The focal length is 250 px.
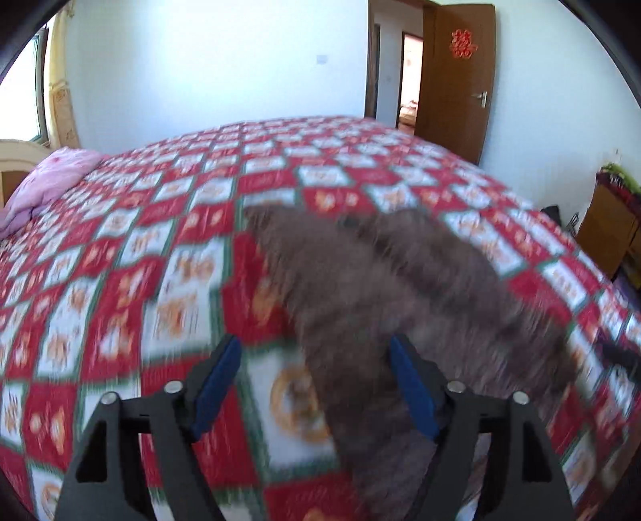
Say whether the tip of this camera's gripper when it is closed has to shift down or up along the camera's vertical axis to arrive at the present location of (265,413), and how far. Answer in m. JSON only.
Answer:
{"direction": "down", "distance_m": 0.054}

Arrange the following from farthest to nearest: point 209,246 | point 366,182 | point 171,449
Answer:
point 366,182, point 209,246, point 171,449

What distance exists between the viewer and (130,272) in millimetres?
237

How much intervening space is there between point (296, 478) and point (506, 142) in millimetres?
2374

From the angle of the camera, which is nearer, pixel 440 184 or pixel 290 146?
pixel 440 184

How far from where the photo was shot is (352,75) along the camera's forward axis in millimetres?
1615

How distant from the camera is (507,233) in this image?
0.29 metres

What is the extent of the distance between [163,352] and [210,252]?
4.91 inches

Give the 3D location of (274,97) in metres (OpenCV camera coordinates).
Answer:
(-0.318, -1.419, 1.598)

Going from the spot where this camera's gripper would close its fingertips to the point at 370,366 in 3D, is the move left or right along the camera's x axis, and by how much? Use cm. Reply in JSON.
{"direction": "right", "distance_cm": 3.0}

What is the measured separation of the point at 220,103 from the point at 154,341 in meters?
2.00

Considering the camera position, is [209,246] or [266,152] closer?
[209,246]

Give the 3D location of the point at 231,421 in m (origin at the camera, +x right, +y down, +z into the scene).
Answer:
(-0.052, 0.095, 0.131)

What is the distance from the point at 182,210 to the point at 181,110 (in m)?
1.78

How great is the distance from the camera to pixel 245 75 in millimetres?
1397

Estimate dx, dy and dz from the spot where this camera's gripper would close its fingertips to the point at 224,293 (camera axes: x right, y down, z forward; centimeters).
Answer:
(-8.0, -1.7, 8.0)

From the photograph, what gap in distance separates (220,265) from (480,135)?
2.34m

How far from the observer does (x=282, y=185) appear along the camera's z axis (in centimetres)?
36.3

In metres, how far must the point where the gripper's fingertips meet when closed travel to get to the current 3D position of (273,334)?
0.06

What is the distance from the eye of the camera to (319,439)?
12.5 cm

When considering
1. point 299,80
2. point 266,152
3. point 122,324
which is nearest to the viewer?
point 122,324

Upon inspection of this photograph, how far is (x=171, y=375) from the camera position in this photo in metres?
0.15

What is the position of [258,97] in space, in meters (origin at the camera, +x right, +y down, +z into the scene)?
(-0.439, -1.406, 1.554)

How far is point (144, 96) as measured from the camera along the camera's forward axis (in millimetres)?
1175

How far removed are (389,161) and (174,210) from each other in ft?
1.46

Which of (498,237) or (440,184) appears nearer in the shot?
(498,237)

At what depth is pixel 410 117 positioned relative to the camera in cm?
344.7
